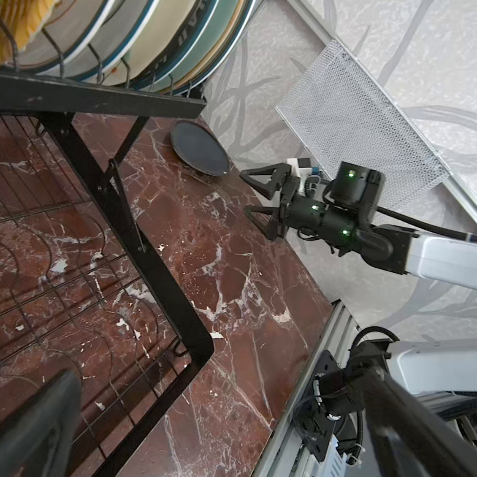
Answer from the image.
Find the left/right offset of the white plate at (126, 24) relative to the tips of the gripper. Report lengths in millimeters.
It's 53 mm to the left.
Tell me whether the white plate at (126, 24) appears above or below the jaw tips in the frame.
In the frame, the white plate at (126, 24) is above the jaw tips.
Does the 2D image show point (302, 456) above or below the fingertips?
Point (302, 456) appears below the fingertips in the 2D image.
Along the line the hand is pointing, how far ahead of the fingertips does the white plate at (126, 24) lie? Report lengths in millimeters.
Around 125 mm forward.
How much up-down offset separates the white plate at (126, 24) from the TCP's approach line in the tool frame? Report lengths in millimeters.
It's 109 mm up.
